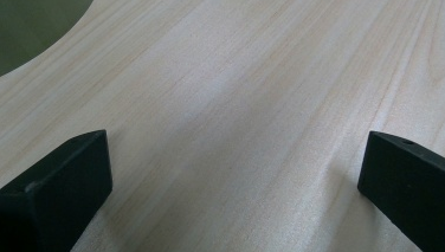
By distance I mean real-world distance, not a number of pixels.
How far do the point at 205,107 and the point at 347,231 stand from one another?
0.240ft

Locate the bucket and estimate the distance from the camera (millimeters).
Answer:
[14, 22], 106 millimeters

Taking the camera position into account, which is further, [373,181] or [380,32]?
[380,32]

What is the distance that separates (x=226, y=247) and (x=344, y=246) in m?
0.04

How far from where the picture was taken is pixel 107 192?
0.290 ft

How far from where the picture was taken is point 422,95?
0.402ft

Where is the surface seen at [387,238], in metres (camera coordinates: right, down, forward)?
(0.059, 0.041, 0.095)

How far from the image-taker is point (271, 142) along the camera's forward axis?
10.9 cm

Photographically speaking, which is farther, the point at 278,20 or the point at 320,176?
the point at 278,20

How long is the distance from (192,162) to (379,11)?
135 millimetres

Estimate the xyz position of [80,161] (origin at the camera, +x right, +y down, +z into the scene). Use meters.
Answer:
(-0.038, 0.010, 0.068)

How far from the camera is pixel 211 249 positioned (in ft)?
0.30

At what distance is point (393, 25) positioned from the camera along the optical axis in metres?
0.14

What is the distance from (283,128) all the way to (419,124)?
6.0 cm

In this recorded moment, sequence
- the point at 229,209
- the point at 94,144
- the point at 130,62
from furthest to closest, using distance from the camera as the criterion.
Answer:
the point at 130,62
the point at 229,209
the point at 94,144

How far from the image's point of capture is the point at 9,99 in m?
0.11

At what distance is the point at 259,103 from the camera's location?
4.58 inches

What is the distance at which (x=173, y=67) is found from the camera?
12.3 centimetres
